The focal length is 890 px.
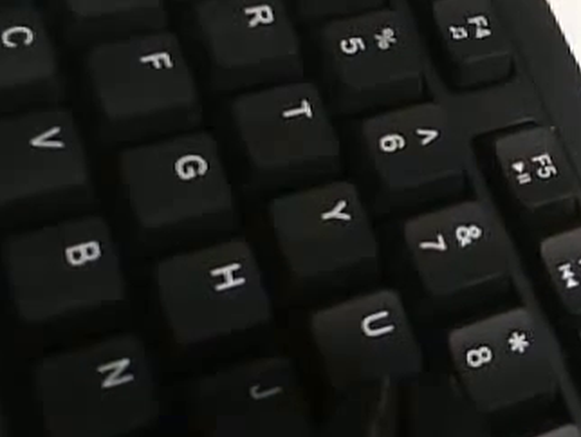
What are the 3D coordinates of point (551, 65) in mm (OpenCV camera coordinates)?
(48, -28, 159)

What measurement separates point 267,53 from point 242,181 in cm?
2.3

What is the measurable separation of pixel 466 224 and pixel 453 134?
17 mm

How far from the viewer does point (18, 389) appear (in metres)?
0.13

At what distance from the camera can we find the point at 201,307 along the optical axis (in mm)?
133

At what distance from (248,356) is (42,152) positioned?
44 millimetres

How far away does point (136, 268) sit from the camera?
13.6cm

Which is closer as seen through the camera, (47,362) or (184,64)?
(47,362)

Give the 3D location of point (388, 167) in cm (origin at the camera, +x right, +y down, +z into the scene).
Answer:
(1.6, -0.8, 14.5)

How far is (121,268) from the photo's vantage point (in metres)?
0.14

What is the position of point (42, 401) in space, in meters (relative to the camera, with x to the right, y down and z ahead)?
(-0.033, 0.025, 0.126)

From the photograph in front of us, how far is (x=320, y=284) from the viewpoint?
0.448 ft

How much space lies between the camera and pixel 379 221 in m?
0.14

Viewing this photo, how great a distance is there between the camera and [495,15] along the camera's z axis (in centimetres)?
16.0

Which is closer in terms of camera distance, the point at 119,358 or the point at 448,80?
the point at 119,358

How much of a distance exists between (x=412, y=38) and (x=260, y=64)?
0.090 ft

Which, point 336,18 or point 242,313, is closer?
point 242,313

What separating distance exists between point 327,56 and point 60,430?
73 millimetres

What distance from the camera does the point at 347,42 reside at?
153 mm

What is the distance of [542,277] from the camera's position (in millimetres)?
140
